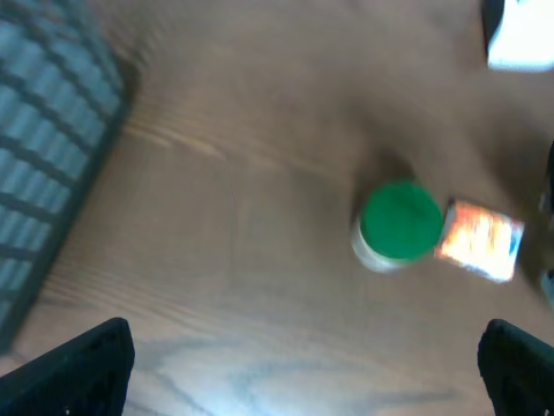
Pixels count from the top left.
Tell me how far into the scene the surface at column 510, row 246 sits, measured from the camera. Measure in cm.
Looks like 34.7 cm.

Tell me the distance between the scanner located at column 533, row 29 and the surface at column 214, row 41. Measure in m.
~0.362 m

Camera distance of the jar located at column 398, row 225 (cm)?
About 30.4 cm from the camera.

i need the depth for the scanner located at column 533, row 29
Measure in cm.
Roughly 38.6 cm.

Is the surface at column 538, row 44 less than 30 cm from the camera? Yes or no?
no

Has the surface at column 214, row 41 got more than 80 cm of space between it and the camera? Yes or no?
no

